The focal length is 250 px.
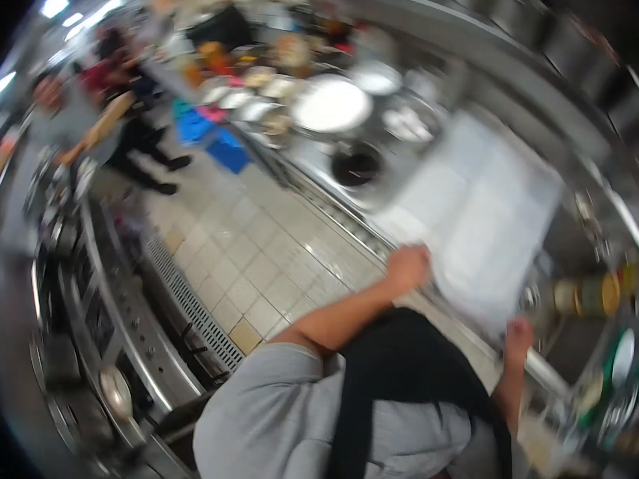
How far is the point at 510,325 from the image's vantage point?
440mm

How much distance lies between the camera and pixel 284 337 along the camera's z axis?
0.383 m

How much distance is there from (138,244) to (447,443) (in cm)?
261.6

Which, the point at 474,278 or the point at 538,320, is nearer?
the point at 474,278

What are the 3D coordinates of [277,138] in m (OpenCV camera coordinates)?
(-0.149, -0.348, 0.795)

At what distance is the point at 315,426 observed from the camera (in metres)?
0.159

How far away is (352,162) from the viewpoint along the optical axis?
84.3cm

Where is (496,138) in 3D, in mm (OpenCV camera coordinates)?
(523, -307, 554)

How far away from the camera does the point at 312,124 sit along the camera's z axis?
1.788 ft

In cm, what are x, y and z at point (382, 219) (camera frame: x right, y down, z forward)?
(16.5, -5.2, 63.8)

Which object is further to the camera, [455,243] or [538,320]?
[538,320]

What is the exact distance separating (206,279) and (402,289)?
1.522 metres

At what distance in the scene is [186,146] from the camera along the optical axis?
1.282 m

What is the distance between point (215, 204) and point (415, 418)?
174.5 centimetres

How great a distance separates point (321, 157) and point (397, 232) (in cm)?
29.5

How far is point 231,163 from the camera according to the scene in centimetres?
159.4

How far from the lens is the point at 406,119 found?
2.002 ft

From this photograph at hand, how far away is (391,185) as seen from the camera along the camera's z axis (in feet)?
2.102

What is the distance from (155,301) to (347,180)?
1518 mm

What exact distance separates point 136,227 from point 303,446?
2611 millimetres
